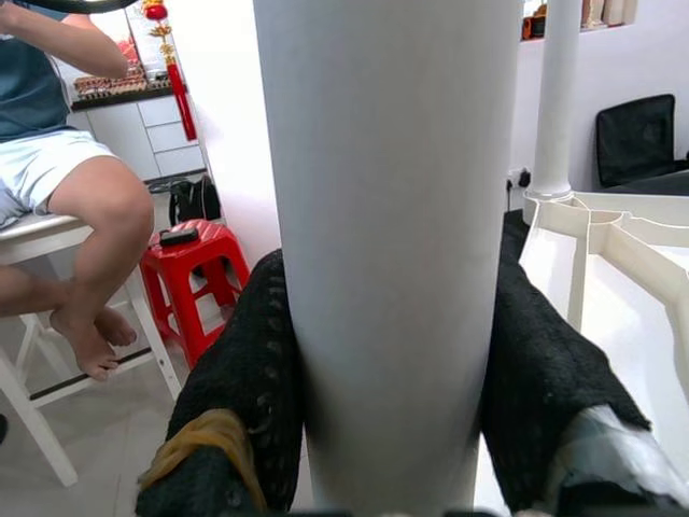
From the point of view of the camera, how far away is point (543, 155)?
1.563 feet

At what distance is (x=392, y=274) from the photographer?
5.5cm

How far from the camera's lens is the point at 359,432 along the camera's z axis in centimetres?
6.7

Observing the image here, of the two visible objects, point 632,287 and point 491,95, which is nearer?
point 491,95

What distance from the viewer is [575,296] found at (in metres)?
0.35

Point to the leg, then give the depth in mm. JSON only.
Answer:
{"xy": [389, 217], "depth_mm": 54}

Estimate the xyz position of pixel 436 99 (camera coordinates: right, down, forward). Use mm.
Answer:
(11, -18, 51)

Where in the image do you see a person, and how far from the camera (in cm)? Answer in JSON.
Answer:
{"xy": [75, 182], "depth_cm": 92.1}

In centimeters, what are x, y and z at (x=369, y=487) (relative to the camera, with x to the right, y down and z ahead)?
(0.4, 3.9, 7.1)

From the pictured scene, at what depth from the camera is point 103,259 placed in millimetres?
955

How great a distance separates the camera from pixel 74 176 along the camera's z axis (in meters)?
0.92

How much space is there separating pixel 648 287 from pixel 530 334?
38.0 cm

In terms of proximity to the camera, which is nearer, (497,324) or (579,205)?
(497,324)

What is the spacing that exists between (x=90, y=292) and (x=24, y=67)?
496 millimetres

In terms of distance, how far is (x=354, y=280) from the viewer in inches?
2.22

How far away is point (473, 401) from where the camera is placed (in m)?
0.07

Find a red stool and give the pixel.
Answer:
(205,260)

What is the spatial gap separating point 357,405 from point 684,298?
0.38 meters

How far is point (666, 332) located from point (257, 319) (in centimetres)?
36.1

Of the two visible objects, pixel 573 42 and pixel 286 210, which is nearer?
pixel 286 210
